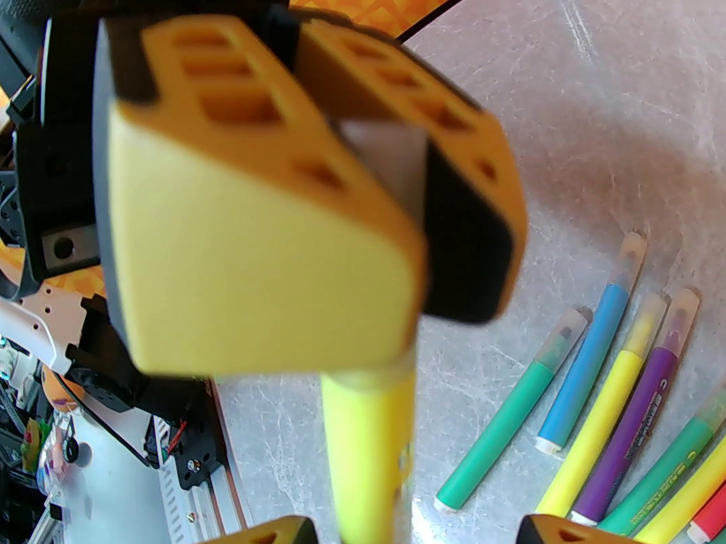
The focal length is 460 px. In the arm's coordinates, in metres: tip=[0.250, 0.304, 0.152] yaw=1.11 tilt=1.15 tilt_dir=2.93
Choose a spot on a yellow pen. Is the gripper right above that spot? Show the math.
Yellow pen: pixel (369, 454)
Where the gripper would land: (414, 523)
Offset right in the image ≈ 0.013 m, ignoring height (the point only appears left of the landing spot because of the viewpoint)
Offset up in the image ≈ 0.006 m
Image right, in the arm's axes = (cos(yaw), sin(yaw)) = (cos(1.11), sin(1.11)) = (0.445, 0.896)
Image up, in the arm's axes = (-sin(yaw), cos(yaw)) = (-0.896, 0.445)
Move = offset right × image right + offset up × image up = 0.013 × (0.445, 0.896) + 0.006 × (-0.896, 0.445) = (0.000, 0.014) m
Goal = tip + move = (0.250, 0.304) + (0.000, 0.014) = (0.250, 0.318) m
Length of the move = √(0.000² + 0.014²) = 0.014 m
Lined up (within 0.02 m)? 0.014 < 0.02, so yes
